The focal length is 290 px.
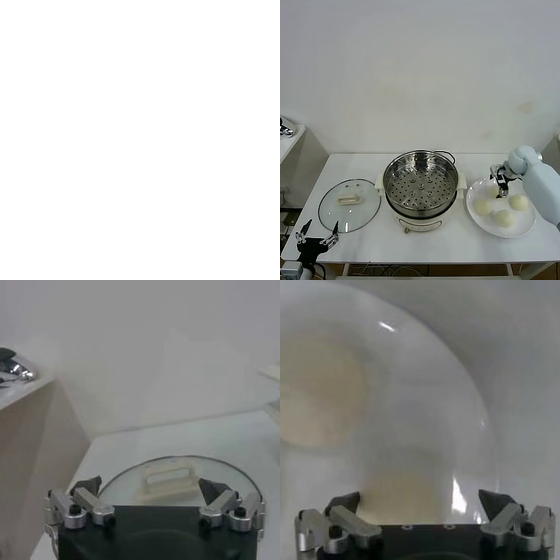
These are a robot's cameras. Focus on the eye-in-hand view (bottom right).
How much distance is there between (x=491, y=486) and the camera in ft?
0.843

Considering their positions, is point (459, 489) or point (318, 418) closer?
point (318, 418)

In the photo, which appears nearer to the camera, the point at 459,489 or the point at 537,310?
the point at 459,489

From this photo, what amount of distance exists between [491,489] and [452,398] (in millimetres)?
88

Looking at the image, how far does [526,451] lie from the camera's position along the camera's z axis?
0.300 meters

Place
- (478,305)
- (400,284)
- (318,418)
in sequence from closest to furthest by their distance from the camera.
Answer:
1. (318,418)
2. (400,284)
3. (478,305)

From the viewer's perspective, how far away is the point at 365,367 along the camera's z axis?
0.233 metres

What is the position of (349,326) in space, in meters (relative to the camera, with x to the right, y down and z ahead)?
(-0.053, -0.070, 0.219)

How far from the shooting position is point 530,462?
0.990ft

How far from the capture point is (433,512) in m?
0.256

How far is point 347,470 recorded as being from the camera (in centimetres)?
23.7

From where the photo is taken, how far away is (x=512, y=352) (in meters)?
0.288

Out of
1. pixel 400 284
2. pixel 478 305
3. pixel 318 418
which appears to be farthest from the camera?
pixel 478 305

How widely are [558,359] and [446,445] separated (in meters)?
0.155

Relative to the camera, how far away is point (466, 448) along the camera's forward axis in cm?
25.4

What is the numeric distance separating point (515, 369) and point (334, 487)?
0.660ft

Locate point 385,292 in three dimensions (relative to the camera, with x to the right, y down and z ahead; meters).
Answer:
(-0.029, -0.107, 0.246)

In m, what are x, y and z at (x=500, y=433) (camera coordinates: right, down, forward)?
(0.078, 0.014, 0.288)

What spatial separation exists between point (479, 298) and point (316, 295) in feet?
0.484

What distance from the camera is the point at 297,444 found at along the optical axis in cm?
22.2

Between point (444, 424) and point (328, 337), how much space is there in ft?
0.380

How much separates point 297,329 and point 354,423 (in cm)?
8.1

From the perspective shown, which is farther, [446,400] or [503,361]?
[503,361]
